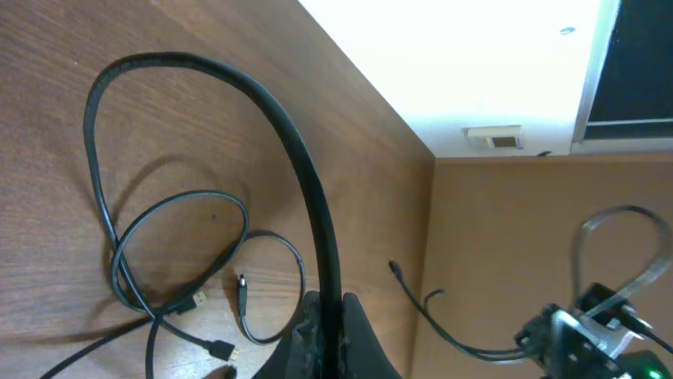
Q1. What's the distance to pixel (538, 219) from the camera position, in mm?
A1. 947 mm

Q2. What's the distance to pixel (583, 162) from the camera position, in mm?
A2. 931 mm

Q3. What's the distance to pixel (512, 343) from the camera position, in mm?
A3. 900 mm

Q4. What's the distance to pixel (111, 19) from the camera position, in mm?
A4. 289 mm

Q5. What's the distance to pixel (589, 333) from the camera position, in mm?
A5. 400 mm

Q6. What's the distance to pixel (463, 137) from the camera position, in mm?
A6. 916 mm

